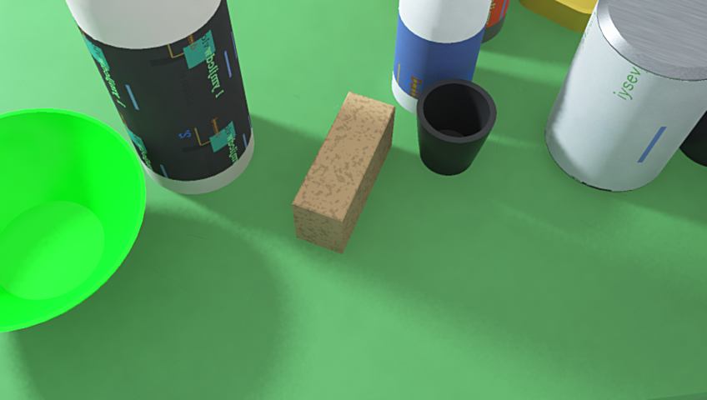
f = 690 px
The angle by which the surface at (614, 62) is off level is 90 deg.
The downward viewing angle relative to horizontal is 60 deg.
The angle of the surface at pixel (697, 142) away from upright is 5 deg.
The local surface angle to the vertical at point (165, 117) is 0 deg.
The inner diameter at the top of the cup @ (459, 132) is 38 mm.
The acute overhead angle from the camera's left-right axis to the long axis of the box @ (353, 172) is 68 deg.
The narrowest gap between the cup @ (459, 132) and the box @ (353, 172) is 12 mm.
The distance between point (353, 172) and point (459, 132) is 91 mm.
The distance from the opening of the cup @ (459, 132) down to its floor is 38 mm.
